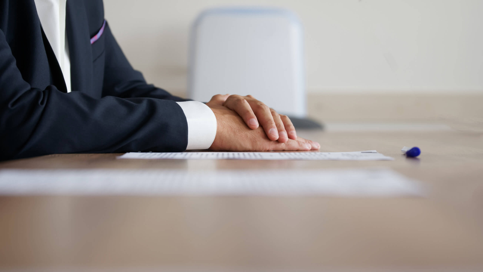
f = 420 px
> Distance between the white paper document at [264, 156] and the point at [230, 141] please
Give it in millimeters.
74 mm.
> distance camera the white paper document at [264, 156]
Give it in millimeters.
521 mm.
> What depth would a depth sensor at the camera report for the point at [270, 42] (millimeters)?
1515 mm.
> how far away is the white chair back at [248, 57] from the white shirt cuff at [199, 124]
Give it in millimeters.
999 mm.
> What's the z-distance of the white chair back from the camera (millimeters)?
1515 mm.
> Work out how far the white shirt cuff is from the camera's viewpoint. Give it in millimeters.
556 mm.
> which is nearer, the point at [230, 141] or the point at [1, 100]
The point at [1, 100].
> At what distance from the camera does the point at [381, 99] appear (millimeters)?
1636 mm.
